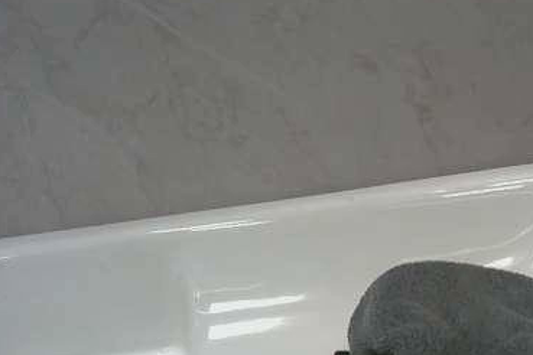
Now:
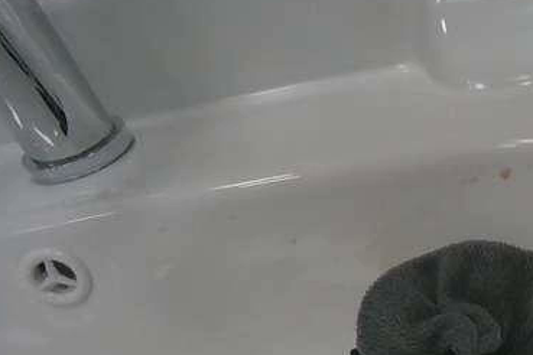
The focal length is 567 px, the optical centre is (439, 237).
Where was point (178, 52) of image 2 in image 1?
out of view
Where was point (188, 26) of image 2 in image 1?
out of view
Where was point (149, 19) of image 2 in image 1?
out of view
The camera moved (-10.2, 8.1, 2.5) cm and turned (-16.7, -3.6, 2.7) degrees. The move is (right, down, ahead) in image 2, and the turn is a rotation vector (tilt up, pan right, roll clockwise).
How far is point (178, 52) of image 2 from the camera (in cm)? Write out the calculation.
Same point in image 1: out of view, so can't triangulate
Depth by eye ~ 30.4 cm
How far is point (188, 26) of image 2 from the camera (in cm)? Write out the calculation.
Same point in image 1: out of view, so can't triangulate
Depth by eye ~ 29.7 cm
